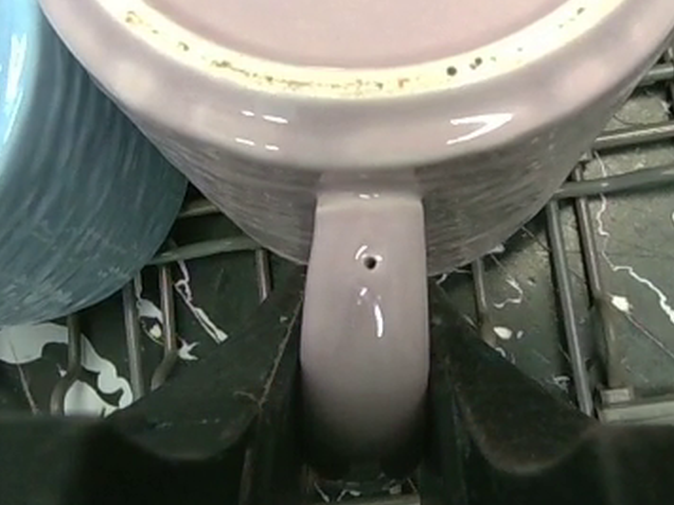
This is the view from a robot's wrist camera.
Prompt: camera to the spot at [498, 420] distance pls
[A] 8 centimetres
[B] 16 centimetres
Response: A

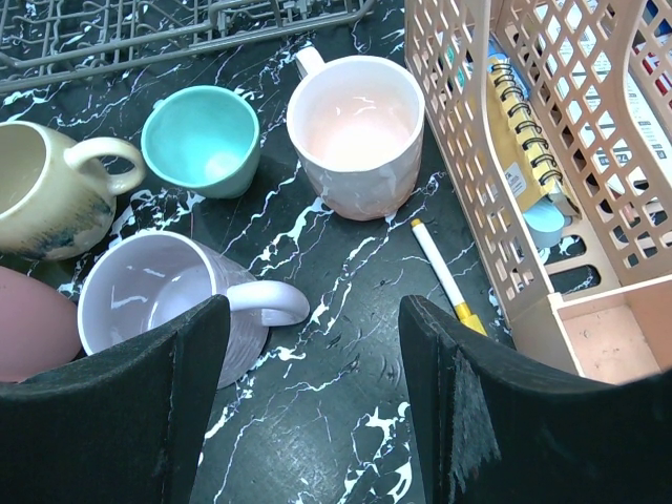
Prompt: camera to the spot at [85, 364] distance pls
[A] 16 centimetres
[B] 8 centimetres
Response: B

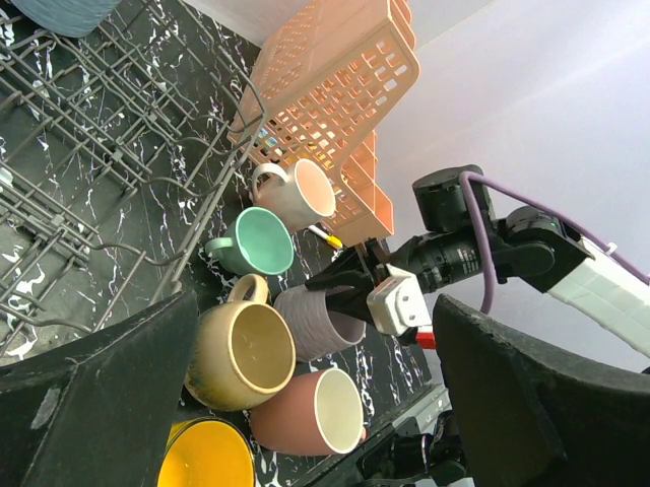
Prompt: camera to the spot at [148, 191] distance pls
[A] 44 centimetres
[B] 158 centimetres
[C] 83 centimetres
[D] 23 centimetres
Response: A

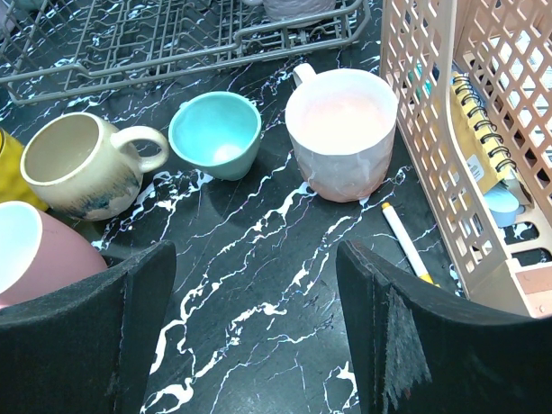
Prompt: camera to the spot at [234, 265] distance pls
[A] 33 centimetres
[B] 71 centimetres
Response: A

